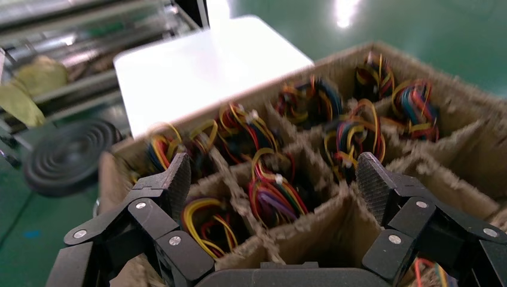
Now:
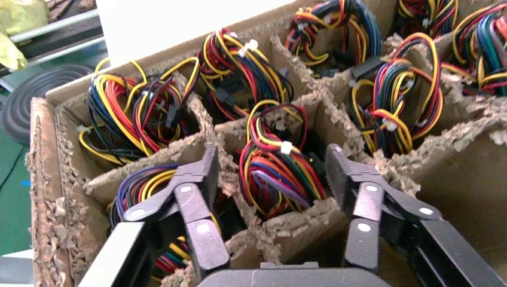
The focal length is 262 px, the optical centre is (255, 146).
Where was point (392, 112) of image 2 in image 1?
[348, 154]
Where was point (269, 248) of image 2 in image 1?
[272, 246]
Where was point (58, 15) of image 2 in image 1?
[75, 78]
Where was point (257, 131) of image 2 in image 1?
[259, 168]
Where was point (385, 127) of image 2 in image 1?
[345, 165]
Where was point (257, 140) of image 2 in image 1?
[259, 174]
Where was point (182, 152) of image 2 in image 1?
[207, 186]
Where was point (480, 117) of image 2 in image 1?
[408, 155]
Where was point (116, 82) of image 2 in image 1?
[161, 141]
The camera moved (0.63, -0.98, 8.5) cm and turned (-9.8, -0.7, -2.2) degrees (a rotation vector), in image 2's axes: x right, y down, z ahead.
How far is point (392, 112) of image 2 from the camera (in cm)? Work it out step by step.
Same point in image 1: (348, 154)
Lens distortion: small
Without the rotation = (348, 154) rotated by (9.8, 0.7, 2.2) degrees = (353, 113)
Parallax in x = 353 − 392 = -39 px
Pixels from centre = 353 − 255 = 98 px
Depth = (focal length × move right − pixels from centre × move ahead) ÷ parallax = (262 × 0.63 − 98 × 8.5) ÷ (-39) = (165.06 − 833) ÷ (-39) = -667.94 ÷ (-39) = 17.1 cm
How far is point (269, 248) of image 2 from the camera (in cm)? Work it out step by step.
Same point in image 1: (272, 246)
Lens distortion: small
Without the rotation = (272, 246) rotated by (9.8, 0.7, 2.2) degrees = (271, 198)
Parallax in y = 198 − 248 = -50 px
Pixels from centre = 198 − 146 = 52 px
Depth = (focal length × move down − pixels from centre × move ahead) ÷ parallax = (262 × (-0.98) − 52 × 8.5) ÷ (-50) = (-256.76 − 442) ÷ (-50) = -698.76 ÷ (-50) = 14.0 cm
